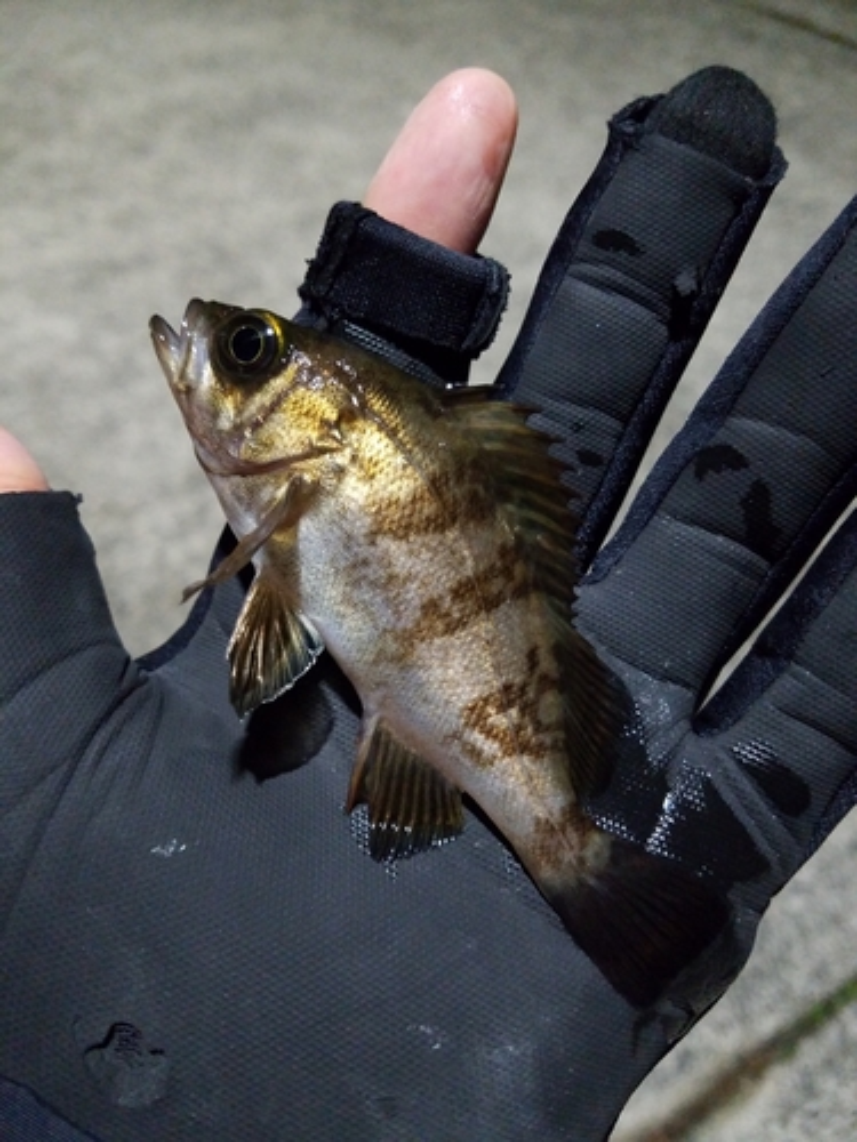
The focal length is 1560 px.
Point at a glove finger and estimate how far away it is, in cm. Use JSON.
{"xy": [641, 279], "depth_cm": 26.0}
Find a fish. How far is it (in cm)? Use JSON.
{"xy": [426, 615], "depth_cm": 22.5}
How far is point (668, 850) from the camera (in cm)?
23.6
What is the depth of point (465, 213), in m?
0.264
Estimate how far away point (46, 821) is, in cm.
22.2
